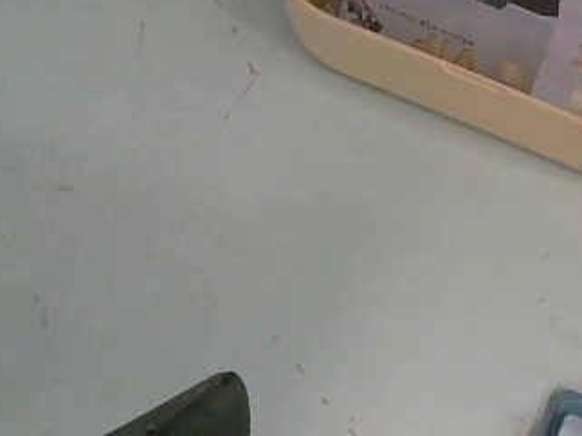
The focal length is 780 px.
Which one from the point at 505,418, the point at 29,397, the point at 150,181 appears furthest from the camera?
the point at 150,181

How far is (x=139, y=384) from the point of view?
11.88 inches

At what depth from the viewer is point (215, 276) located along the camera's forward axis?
0.312 metres

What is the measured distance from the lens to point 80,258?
323mm

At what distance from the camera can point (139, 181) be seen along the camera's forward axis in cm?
33.1

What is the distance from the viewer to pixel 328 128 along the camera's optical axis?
32.8cm

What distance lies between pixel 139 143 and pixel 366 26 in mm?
102

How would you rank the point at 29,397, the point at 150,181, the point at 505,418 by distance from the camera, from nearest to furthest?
the point at 505,418
the point at 29,397
the point at 150,181

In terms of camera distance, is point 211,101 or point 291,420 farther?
point 211,101

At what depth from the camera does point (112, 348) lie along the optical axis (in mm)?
308

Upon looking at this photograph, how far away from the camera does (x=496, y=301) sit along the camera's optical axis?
0.961ft

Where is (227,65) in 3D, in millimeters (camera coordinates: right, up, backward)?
(-24, 62, -344)

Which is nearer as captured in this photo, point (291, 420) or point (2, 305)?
point (291, 420)

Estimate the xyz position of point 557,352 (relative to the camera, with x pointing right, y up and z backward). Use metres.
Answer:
(0.101, -0.051, -0.283)

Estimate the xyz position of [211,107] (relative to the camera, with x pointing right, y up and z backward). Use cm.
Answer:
(-3.0, 4.4, -33.8)

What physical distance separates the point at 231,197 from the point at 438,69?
9.7 centimetres

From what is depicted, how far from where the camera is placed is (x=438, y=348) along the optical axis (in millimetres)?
290

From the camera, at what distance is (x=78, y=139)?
34.1 cm

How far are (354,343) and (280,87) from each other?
0.370 ft

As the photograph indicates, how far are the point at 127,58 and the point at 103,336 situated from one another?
11.7 centimetres

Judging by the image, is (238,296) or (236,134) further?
(236,134)

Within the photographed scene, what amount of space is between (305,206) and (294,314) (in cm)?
4.4

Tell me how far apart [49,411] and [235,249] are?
3.47 inches
